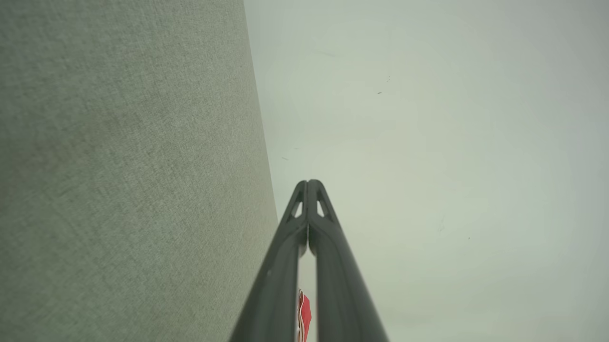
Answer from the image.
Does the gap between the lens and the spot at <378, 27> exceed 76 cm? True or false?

false

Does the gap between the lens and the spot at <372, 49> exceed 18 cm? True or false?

true

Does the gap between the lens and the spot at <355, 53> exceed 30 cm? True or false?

true

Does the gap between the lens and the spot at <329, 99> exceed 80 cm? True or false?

false

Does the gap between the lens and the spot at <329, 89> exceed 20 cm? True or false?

true

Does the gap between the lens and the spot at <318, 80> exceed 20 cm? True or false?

true

